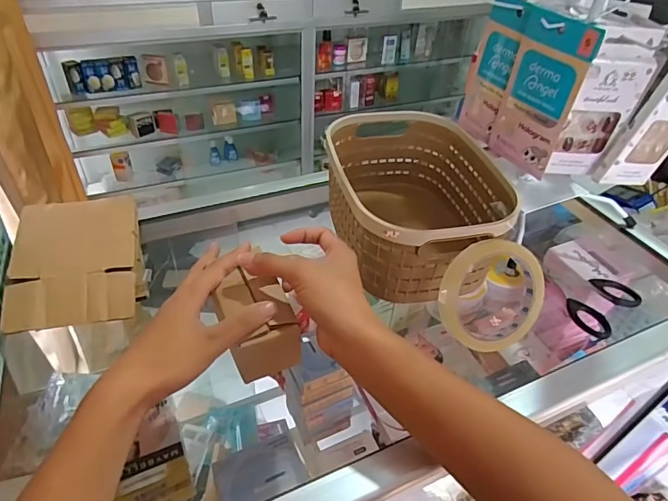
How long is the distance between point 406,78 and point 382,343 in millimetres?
2283

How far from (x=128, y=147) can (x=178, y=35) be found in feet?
1.56

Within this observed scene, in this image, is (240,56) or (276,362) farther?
(240,56)

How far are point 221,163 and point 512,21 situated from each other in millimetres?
1628

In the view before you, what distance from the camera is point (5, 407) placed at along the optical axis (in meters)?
0.65

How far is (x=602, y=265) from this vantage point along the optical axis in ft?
1.88

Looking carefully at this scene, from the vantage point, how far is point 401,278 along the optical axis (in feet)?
1.36

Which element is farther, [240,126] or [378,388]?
[240,126]

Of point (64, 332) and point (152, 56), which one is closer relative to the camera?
point (64, 332)

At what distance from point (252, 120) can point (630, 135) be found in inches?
65.29

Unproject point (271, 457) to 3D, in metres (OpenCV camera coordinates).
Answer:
(-0.060, 0.202, 0.442)

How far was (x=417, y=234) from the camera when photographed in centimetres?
37.5

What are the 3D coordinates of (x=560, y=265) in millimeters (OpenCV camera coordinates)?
(288, 19, 577)

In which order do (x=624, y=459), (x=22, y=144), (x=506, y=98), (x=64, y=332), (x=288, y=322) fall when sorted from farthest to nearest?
(x=64, y=332) > (x=22, y=144) > (x=624, y=459) > (x=506, y=98) > (x=288, y=322)

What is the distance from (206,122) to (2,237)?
1488 millimetres

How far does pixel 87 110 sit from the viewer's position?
1.68m

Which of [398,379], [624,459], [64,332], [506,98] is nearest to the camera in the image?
[398,379]

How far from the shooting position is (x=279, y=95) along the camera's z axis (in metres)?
1.87

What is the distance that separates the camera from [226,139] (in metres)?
1.89

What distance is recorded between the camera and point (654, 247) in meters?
0.53

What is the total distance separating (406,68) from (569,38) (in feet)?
6.80

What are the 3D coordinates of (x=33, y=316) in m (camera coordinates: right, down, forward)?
(-0.245, 0.054, 0.371)

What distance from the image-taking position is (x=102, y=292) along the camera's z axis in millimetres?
392
